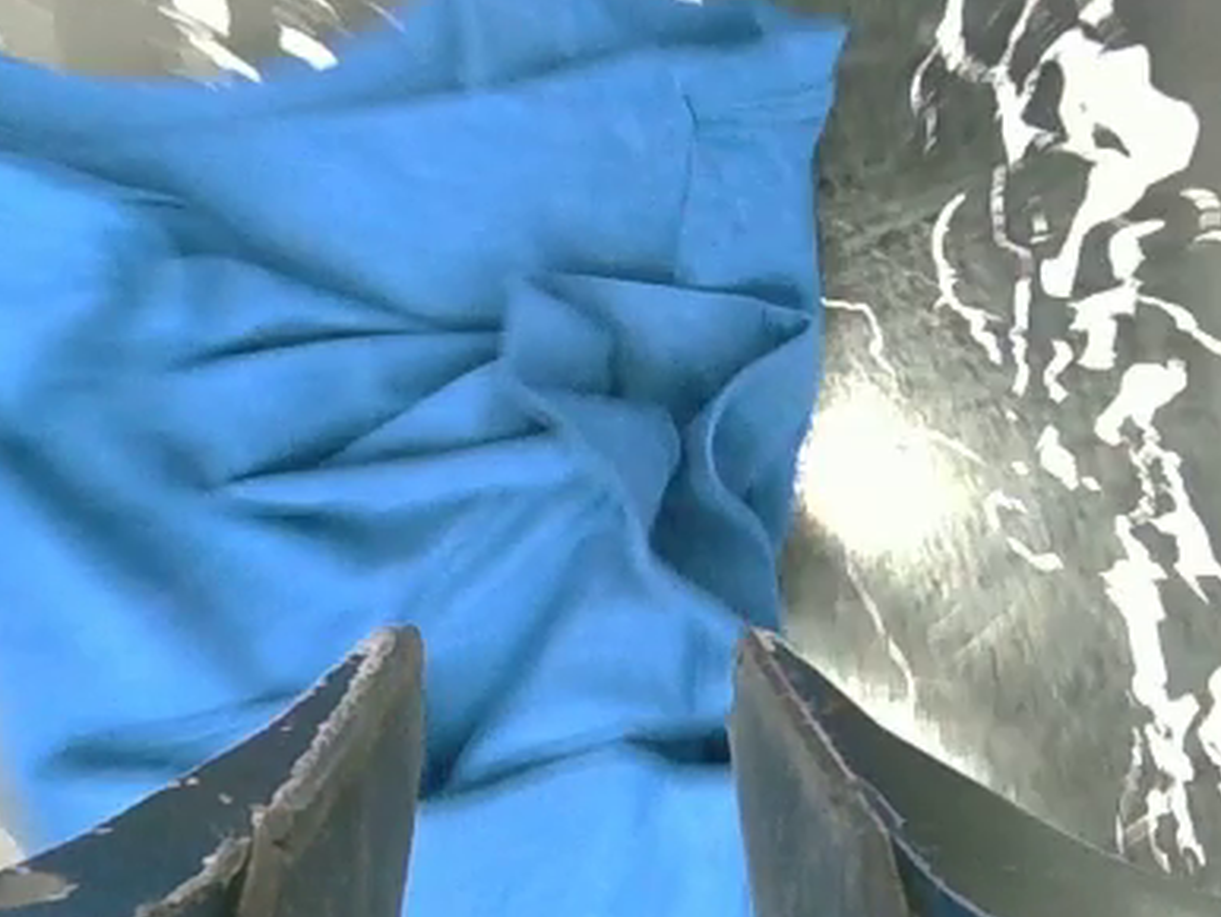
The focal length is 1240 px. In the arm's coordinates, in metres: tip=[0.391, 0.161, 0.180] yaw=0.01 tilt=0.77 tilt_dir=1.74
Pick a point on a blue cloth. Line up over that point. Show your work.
Blue cloth: pixel (428, 330)
Where the gripper would land: (672, 508)
Offset right in the picture ≈ -0.062 m
Offset up in the picture ≈ 0.043 m
Picture right, in the arm's axes = (cos(yaw), sin(yaw)) = (cos(0.01), sin(0.01)) = (1.000, 0.010)
Picture up, in the arm's axes = (-sin(yaw), cos(yaw)) = (-0.010, 1.000)
Move = offset right · picture right + offset up · picture up = -0.062 · (1.000, 0.010) + 0.043 · (-0.010, 1.000) = (-0.062, 0.042) m
Target = tip + move = (0.391, 0.161) + (-0.062, 0.042) = (0.329, 0.203) m
Distance to move = √((-0.062)² + 0.042²) = 0.075 m
Lined up already (within 0.02 m)? 0.075 ≥ 0.02, so no
